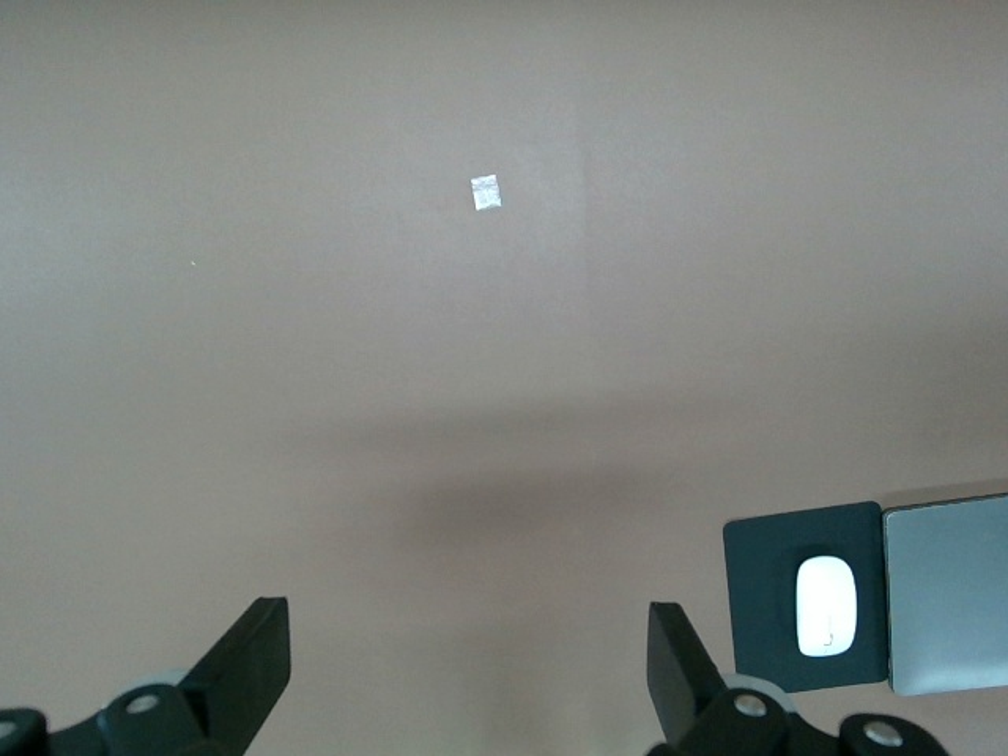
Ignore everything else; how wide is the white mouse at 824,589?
61 millimetres

